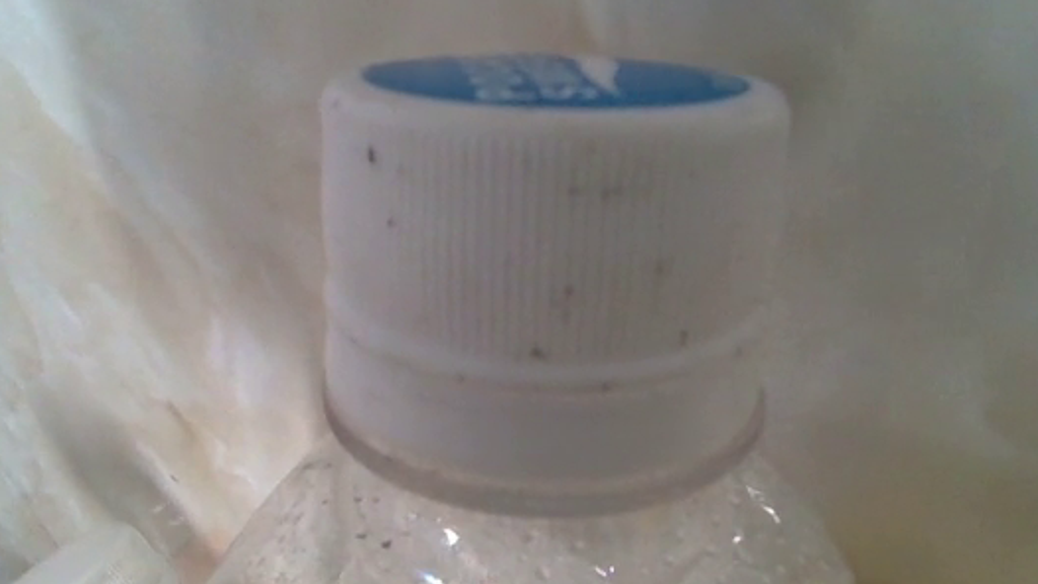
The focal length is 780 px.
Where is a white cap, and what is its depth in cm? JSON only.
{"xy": [553, 227], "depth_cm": 5.9}
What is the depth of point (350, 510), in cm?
7.4
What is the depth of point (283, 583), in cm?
7.4
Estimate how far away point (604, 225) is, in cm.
5.9
